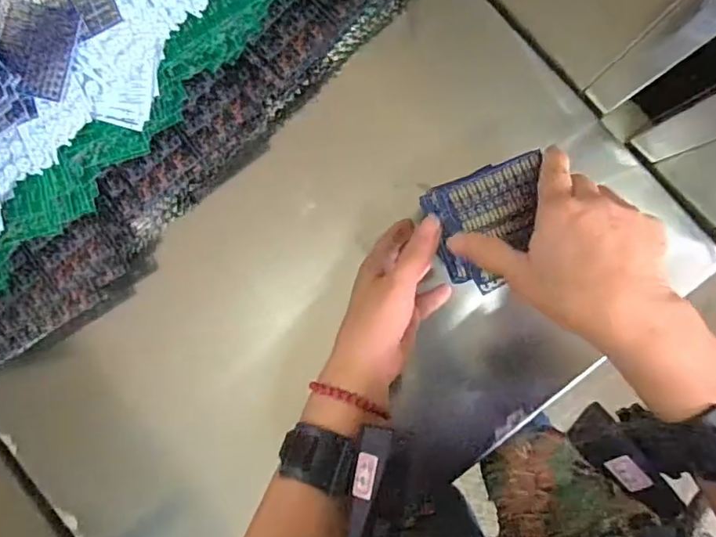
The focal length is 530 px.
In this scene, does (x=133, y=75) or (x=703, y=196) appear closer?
(x=133, y=75)

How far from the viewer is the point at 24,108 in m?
0.431

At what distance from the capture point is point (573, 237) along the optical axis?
0.314 meters

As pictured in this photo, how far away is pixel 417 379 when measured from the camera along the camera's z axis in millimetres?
544

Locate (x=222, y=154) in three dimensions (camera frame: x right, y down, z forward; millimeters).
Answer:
(-133, -111, 513)

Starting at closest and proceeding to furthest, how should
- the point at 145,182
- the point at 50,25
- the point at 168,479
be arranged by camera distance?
the point at 50,25, the point at 145,182, the point at 168,479

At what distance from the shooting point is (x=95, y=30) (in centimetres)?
42.7

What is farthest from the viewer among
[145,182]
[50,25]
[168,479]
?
[168,479]

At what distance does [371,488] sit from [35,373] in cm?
54.0

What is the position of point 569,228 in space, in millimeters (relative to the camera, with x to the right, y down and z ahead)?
(124, -23, 316)

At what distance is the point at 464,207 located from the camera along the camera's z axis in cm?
38.6

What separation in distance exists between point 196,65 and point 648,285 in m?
0.408

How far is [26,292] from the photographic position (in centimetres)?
52.5

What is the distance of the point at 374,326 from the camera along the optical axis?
0.368 metres

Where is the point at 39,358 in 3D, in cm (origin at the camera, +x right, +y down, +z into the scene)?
(-41.1, 11.7, 67.0)

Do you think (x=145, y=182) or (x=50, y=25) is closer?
(x=50, y=25)

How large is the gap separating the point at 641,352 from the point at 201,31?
0.414 metres

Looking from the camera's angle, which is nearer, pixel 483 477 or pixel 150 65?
pixel 150 65

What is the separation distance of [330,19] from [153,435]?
23.97 inches

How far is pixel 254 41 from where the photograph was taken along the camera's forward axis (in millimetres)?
499

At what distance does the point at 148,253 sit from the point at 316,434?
12.79 inches

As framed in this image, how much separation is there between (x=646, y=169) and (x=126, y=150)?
1.611 feet

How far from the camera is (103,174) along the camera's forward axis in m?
0.509
